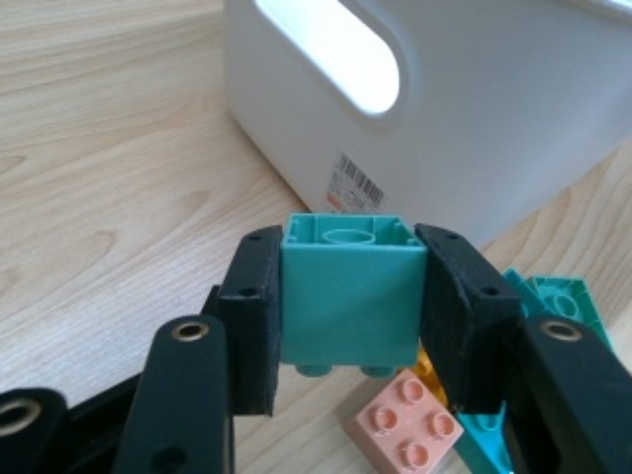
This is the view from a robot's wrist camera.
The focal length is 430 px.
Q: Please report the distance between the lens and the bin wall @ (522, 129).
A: about 4.7 inches
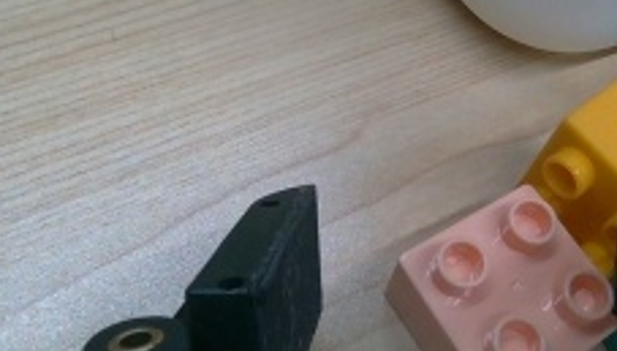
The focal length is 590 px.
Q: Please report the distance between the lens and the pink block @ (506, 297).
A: about 3.9 inches
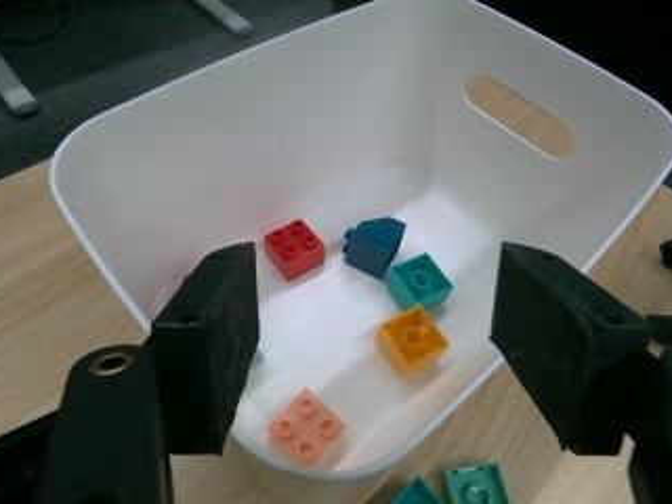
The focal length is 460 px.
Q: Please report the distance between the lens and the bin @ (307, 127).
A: about 11.6 inches
